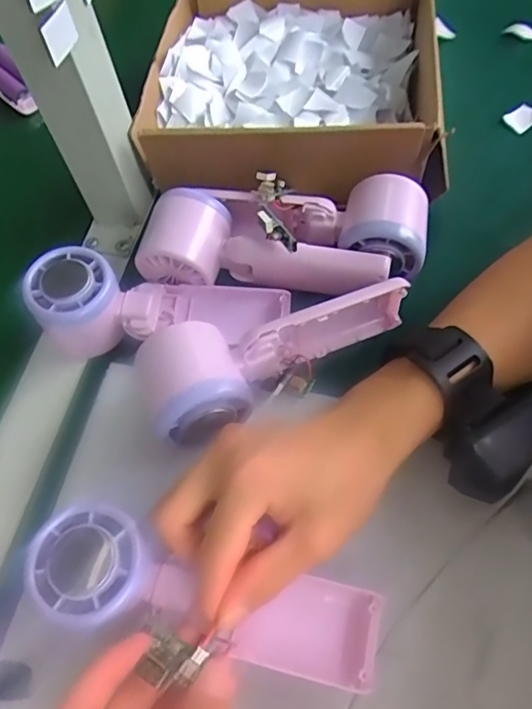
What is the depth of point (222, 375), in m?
0.31
